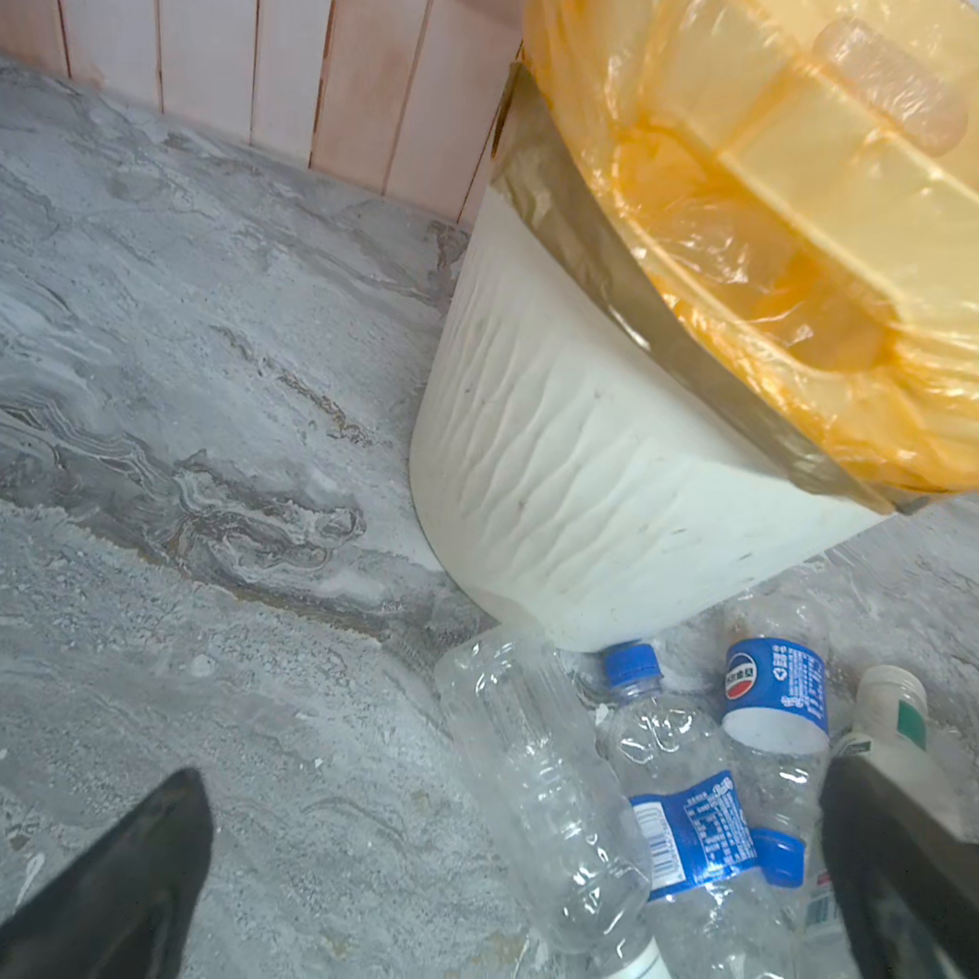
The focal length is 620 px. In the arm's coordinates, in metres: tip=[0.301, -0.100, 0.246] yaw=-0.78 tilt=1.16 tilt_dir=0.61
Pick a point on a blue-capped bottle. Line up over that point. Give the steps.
Blue-capped bottle: pixel (715, 919)
Going straight down, the gripper lands at: (307, 908)
Offset right in the picture ≈ 0.178 m
Offset up in the picture ≈ -0.005 m
Picture right, in the arm's axes = (cos(yaw), sin(yaw)) = (cos(-0.78), sin(-0.78)) = (0.711, -0.703)
Picture up, in the arm's axes = (-sin(yaw), cos(yaw)) = (0.703, 0.711)
Move = offset right × picture right + offset up × picture up = 0.178 × (0.711, -0.703) + (-0.005) × (0.703, 0.711) = (0.123, -0.129) m
Goal = tip + move = (0.301, -0.100) + (0.123, -0.129) = (0.424, -0.229) m
Length of the move = √(0.123² + (-0.129)²) = 0.178 m
Already lined up (within 0.02 m)? 0.178 ≥ 0.02, so no
